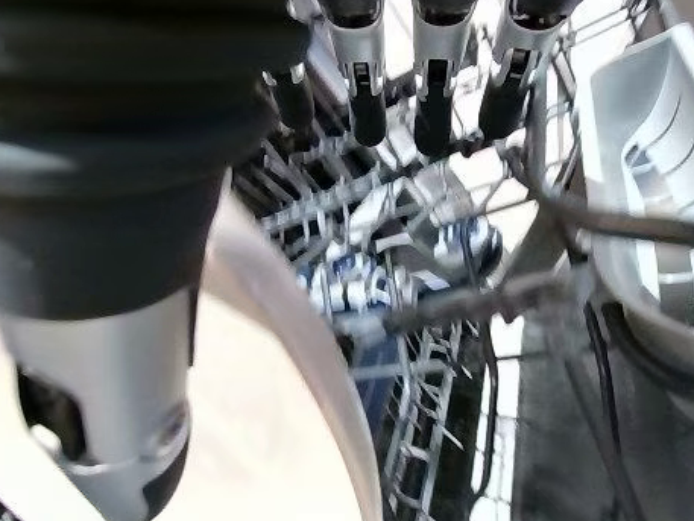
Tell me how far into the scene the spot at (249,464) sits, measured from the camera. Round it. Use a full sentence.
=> The scene depth at the spot at (249,464) is 19 centimeters.
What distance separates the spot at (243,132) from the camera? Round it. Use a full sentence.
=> Along the camera's viewing axis, the spot at (243,132) is 6 centimeters out.
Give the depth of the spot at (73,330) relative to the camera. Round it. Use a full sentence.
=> From where the picture was taken, the spot at (73,330) is about 7 centimeters away.
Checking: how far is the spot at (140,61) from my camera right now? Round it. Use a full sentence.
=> The spot at (140,61) has a depth from the camera of 5 centimeters.
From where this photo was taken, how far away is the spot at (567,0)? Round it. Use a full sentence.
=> The depth of the spot at (567,0) is 10 centimeters.
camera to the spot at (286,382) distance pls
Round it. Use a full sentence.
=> The z-distance from the camera to the spot at (286,382) is 17 centimeters.
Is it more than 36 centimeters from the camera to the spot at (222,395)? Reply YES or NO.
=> NO
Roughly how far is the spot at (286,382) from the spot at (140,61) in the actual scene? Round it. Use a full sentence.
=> The estimated distance from the spot at (140,61) to the spot at (286,382) is 14 centimeters.
